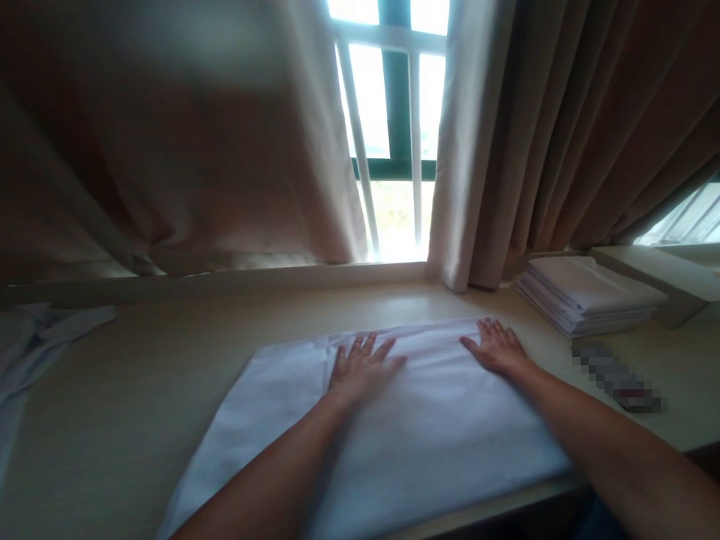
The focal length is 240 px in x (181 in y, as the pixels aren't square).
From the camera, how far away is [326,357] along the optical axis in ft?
1.668

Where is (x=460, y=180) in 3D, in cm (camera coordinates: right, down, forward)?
(20.7, -25.7, 47.4)

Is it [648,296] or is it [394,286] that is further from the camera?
[394,286]

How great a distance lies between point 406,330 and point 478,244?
0.320 metres

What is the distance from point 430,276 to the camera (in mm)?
700

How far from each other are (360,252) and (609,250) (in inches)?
31.46

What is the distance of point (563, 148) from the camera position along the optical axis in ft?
1.376

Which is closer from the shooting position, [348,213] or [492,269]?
[492,269]

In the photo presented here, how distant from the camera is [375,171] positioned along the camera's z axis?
673mm

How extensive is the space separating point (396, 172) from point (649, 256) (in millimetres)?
845

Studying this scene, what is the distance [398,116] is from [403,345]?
68.8cm

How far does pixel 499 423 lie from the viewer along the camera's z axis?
0.309 m

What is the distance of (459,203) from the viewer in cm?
49.9

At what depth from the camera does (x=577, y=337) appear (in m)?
0.391

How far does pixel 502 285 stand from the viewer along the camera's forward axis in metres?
0.618

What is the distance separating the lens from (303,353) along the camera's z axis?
0.527 m

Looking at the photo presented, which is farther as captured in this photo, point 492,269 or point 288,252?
point 288,252

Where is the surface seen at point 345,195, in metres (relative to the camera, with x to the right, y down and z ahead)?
(-0.029, -0.239, 0.622)

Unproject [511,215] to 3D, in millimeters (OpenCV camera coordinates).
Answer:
(338, -171, 475)

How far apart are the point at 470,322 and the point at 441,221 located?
0.340 metres

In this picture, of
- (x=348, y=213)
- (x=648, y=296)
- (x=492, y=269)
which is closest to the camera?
(x=648, y=296)

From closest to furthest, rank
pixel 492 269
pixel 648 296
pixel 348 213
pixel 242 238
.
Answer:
pixel 648 296
pixel 492 269
pixel 348 213
pixel 242 238

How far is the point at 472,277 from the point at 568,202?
0.440 m
